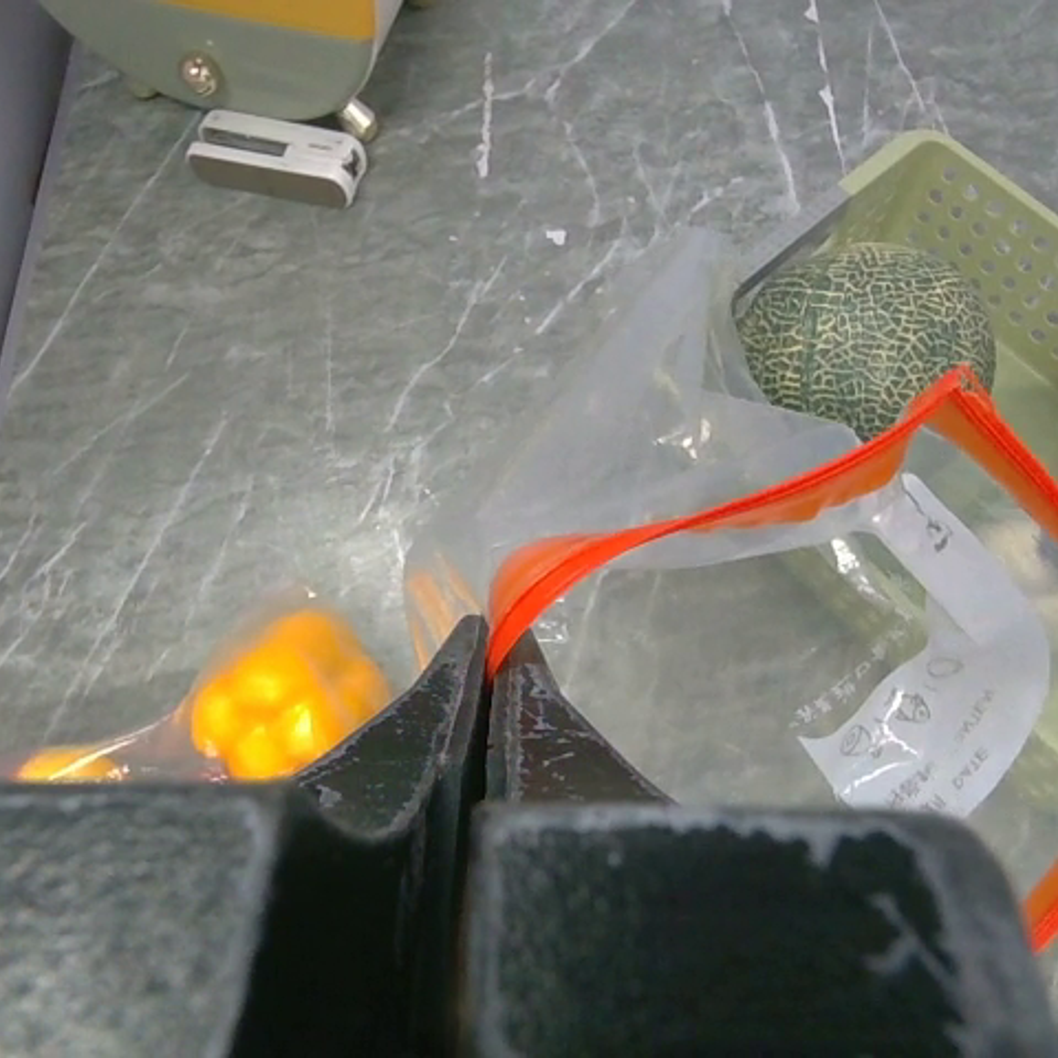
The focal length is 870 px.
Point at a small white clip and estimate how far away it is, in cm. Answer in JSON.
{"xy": [305, 164], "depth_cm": 51.3}
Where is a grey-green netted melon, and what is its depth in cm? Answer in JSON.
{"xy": [854, 329], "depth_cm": 36.2}
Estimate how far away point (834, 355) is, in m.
0.365
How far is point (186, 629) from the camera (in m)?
0.447
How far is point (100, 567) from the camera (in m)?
0.460
